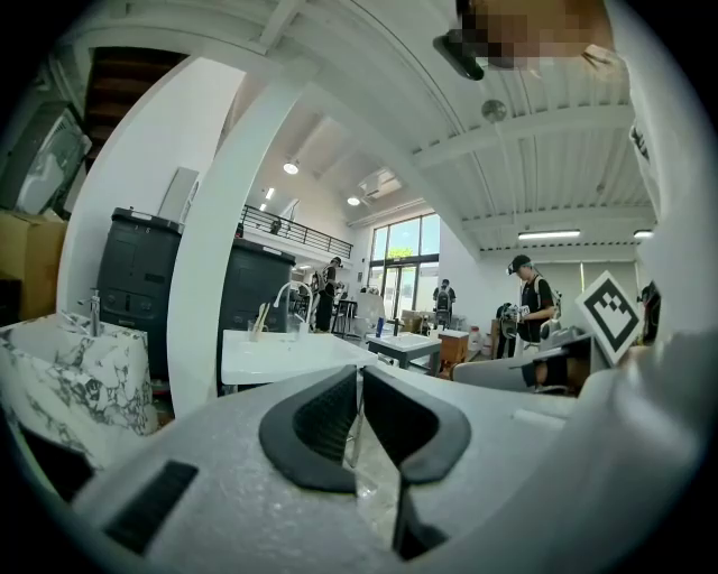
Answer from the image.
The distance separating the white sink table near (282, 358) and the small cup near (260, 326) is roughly 0.25 meters.
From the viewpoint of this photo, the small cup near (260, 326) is 0.80 meters away.
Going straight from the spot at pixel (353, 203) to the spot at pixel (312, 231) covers 1.99 meters.
